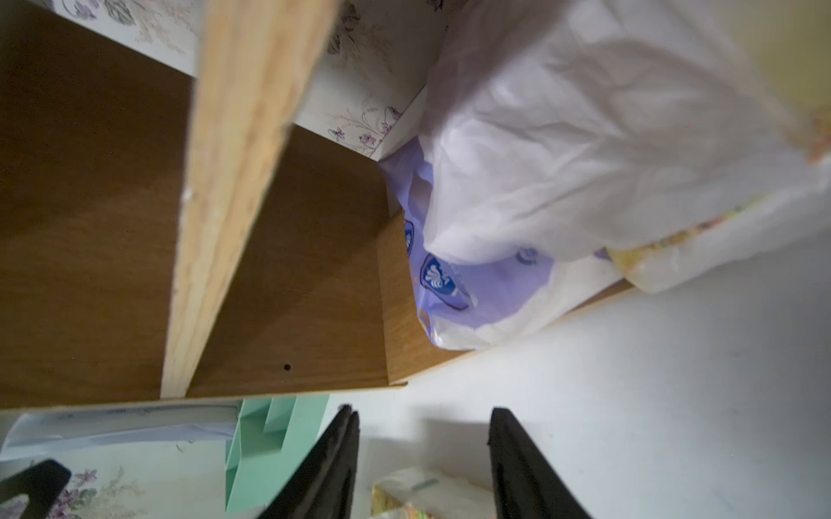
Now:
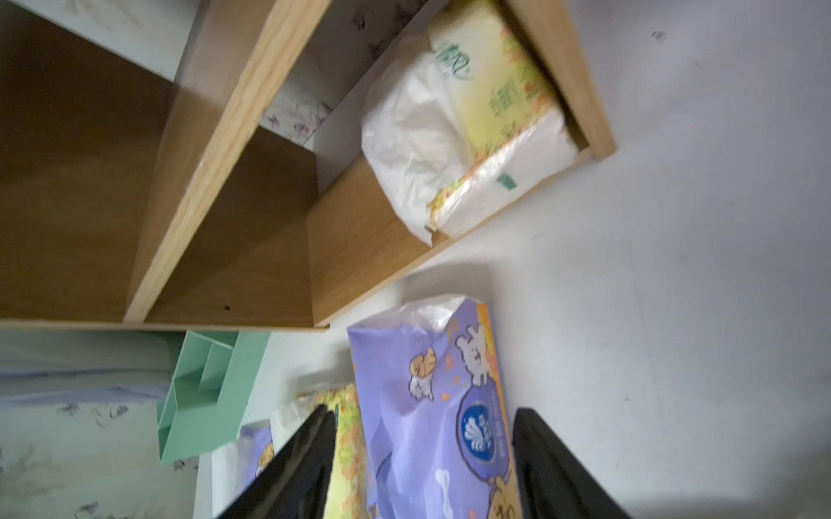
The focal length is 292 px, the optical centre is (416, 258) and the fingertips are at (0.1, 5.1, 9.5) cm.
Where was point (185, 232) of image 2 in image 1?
[202, 311]
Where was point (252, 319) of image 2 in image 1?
[316, 380]
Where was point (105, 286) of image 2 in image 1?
[143, 349]
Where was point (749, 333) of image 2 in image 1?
out of view
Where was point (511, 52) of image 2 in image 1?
out of view
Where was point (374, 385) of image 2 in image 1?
out of view
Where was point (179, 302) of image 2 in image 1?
[230, 364]
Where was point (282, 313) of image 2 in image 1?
[352, 368]
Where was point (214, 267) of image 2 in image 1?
[271, 313]
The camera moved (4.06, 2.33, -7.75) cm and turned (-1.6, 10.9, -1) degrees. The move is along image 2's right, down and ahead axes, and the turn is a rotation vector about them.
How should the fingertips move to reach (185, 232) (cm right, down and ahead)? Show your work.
Same point in image 1: (202, 311)
Lens distortion: small
Without the rotation = (202, 311) rotated by (1.6, -10.9, 1) degrees = (102, 307)
Parallax in x = 102 - 185 = -83 px
Pixels from centre = 102 - 416 = -314 px
Depth = (focal length * move right - pixels from centre * move ahead) / parallax = (292 * 4.06 - (-314) * (-7.75)) / (-83) = (1185.52 - 2433.5) / (-83) = -1247.98 / (-83) = 15.0 cm
Right of the camera = (x - centre x) * depth / focal length = (185 - 416) * 15.0 / 292 = -11.9 cm
Down from the camera = (y - centre y) * depth / focal length = (232 - 258) * 15.0 / 292 = -1.3 cm
From the fingertips = (right, down, depth) - fingertips = (-11.9, -1.3, 15.0) - (0.1, 5.1, 9.5) = (-12.0, -6.4, 5.5) cm
Would the fingertips close on that exact spot? no
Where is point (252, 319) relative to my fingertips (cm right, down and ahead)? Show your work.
Same point in image 1: (316, 380)
Lens distortion: small
Without the rotation = (316, 380) rotated by (1.6, -10.9, 1) degrees = (248, 379)
Parallax in y = 379 - 319 = 60 px
Pixels from centre = 379 - 258 = 121 px
Depth = (focal length * move down - pixels from centre * move ahead) / parallax = (292 * 2.33 - 121 * (-7.75)) / 60 = (680.36 - (-937.75)) / 60 = 1618.11 / 60 = 27.0 cm
Right of the camera ≈ -15.1 cm
Down from the camera ≈ 5.3 cm
From the fingertips = (right, down, depth) - fingertips = (-15.1, 5.3, 27.0) - (0.1, 5.1, 9.5) = (-15.2, 0.2, 17.5) cm
Would the fingertips close on that exact spot? no
